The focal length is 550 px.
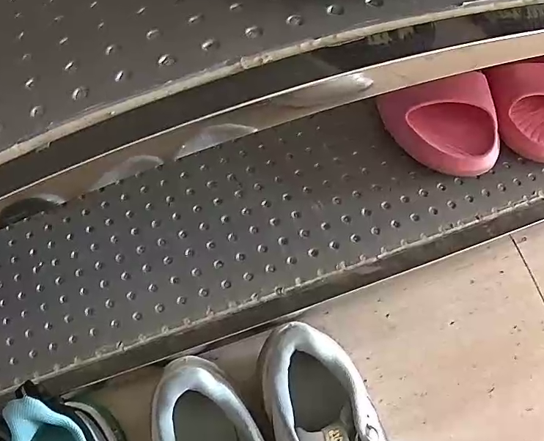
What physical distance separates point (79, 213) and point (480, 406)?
41.0 cm

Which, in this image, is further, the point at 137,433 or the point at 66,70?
the point at 137,433

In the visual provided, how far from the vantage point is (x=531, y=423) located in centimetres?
42.9

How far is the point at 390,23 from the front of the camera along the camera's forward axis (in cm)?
22.8

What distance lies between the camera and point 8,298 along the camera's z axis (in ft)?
1.49

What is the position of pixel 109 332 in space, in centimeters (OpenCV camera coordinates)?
(-13.5, 9.3, 43.2)

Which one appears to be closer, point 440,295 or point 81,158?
point 81,158

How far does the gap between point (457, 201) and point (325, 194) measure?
12.2cm

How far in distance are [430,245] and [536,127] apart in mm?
167

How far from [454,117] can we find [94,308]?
1.205 ft

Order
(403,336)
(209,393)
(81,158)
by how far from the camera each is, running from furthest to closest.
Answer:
1. (403,336)
2. (209,393)
3. (81,158)

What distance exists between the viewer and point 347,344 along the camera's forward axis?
473 millimetres

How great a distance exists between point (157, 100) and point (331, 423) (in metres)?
0.27

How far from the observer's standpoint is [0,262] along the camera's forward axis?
47.2cm

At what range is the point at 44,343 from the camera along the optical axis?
0.43m

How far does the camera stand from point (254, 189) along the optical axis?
49.4 cm

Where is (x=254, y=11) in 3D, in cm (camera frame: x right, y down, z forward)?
(-0.5, -9.5, 23.3)

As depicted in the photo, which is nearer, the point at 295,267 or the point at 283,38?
the point at 283,38

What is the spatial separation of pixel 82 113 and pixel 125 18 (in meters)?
0.06

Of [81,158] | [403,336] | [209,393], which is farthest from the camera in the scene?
[403,336]

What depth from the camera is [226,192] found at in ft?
1.62

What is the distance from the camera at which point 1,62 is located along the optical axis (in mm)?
231

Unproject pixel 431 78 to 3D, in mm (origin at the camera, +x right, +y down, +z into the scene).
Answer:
(72, -64, 229)
